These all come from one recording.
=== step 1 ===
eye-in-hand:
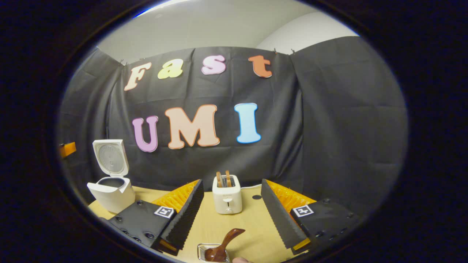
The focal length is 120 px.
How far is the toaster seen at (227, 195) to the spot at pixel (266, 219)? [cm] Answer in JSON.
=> {"result_cm": 22.1}
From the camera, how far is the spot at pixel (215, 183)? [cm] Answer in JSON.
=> {"result_cm": 50.2}
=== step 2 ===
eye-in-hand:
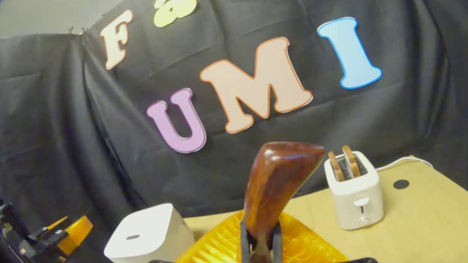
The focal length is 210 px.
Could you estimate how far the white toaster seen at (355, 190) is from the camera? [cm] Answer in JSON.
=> {"result_cm": 37.4}
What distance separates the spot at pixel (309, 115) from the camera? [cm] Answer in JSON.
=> {"result_cm": 71.7}
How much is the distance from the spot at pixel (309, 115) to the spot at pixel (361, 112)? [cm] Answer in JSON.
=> {"result_cm": 20.0}
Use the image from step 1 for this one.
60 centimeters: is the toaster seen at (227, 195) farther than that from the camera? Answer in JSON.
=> {"result": false}
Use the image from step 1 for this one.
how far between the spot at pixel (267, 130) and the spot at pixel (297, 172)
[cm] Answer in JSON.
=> {"result_cm": 49.0}
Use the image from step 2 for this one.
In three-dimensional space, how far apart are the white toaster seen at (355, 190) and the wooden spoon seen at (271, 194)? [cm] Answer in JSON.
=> {"result_cm": 39.9}
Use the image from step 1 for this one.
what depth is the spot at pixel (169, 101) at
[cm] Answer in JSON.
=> {"result_cm": 72.6}
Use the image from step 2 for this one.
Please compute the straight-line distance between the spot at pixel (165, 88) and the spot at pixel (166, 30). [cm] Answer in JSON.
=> {"result_cm": 30.7}
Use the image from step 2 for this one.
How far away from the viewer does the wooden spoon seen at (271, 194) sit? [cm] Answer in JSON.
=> {"result_cm": 8.4}
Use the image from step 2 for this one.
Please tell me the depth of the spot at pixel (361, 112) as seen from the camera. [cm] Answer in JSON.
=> {"result_cm": 64.5}
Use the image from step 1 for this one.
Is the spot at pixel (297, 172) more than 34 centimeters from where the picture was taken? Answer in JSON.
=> {"result": true}
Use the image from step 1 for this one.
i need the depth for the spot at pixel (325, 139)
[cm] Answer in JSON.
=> {"result_cm": 64.9}
